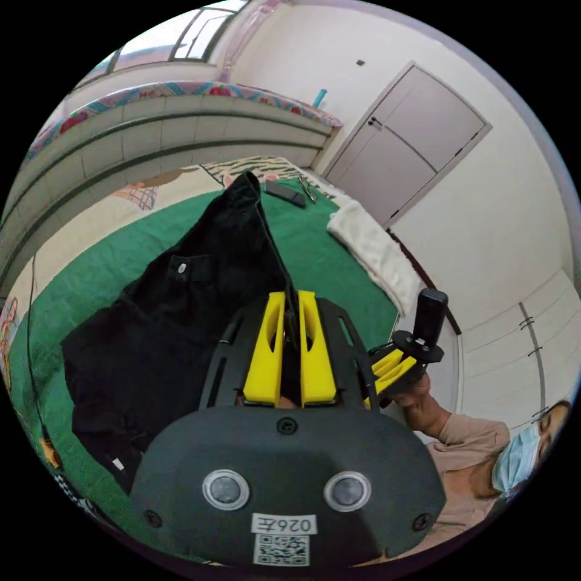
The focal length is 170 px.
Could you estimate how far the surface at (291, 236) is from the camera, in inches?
19 in
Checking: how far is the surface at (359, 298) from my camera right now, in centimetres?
50 cm
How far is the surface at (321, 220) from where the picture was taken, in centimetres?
60 cm
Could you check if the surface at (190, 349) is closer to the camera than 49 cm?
yes
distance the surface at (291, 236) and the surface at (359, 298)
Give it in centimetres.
28 cm
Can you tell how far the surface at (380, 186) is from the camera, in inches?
63 in
